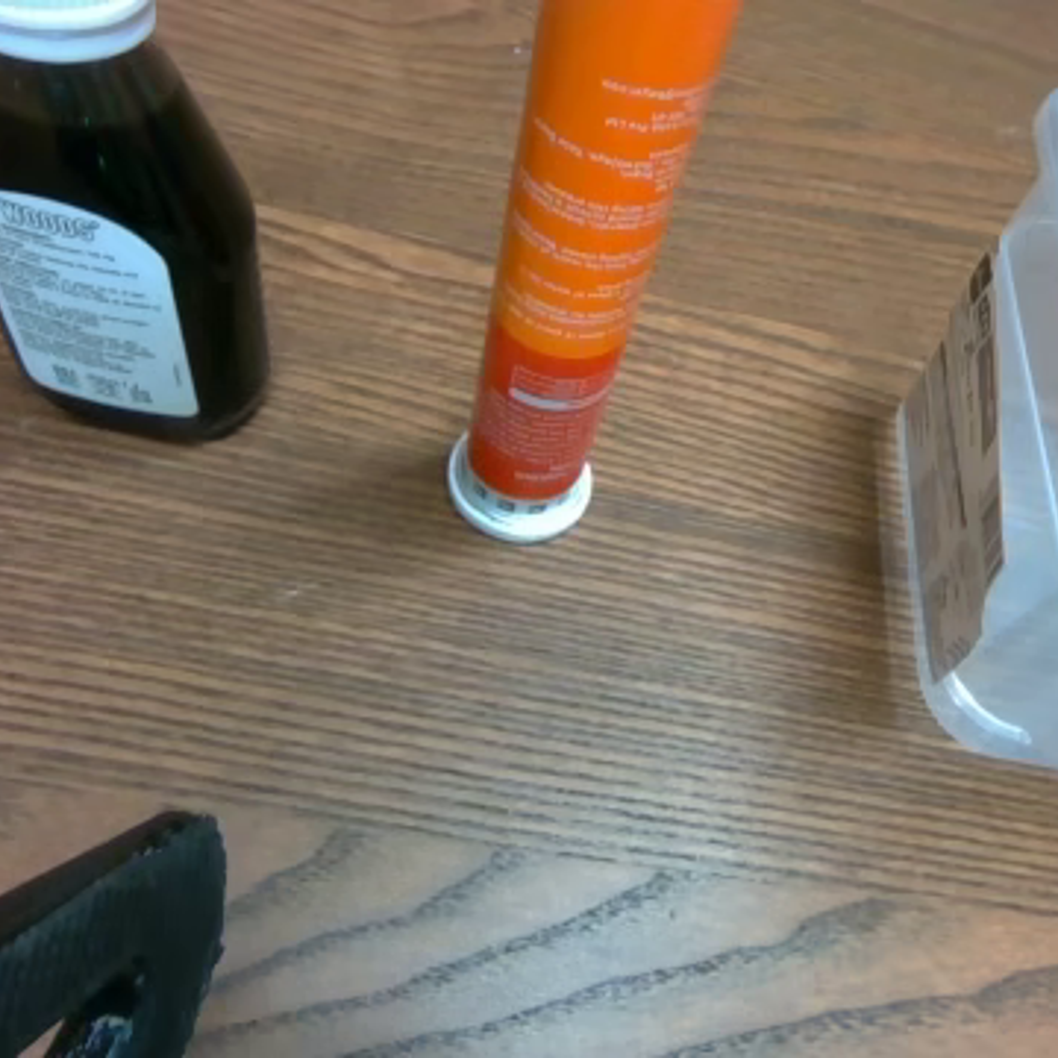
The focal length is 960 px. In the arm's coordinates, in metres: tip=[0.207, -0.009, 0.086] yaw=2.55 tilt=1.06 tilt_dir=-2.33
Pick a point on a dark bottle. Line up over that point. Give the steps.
Dark bottle: at (104, 251)
Going straight down, the gripper lands at: (521, 997)
Offset right in the picture ≈ -0.092 m
Offset up in the picture ≈ 0.109 m
Picture right, in the arm's axes = (cos(yaw), sin(yaw)) = (cos(2.55), sin(2.55)) = (-0.830, 0.558)
Picture up, in the arm's axes = (-sin(yaw), cos(yaw)) = (-0.558, -0.830)
Move = offset right × picture right + offset up × picture up = -0.092 × (-0.830, 0.558) + 0.109 × (-0.558, -0.830) = (0.016, -0.142) m
Target = tip + move = (0.207, -0.009) + (0.016, -0.142) = (0.223, -0.151) m
Distance to move = √(0.016² + (-0.142)²) = 0.143 m
Already lined up (within 0.02 m)? 0.143 ≥ 0.02, so no
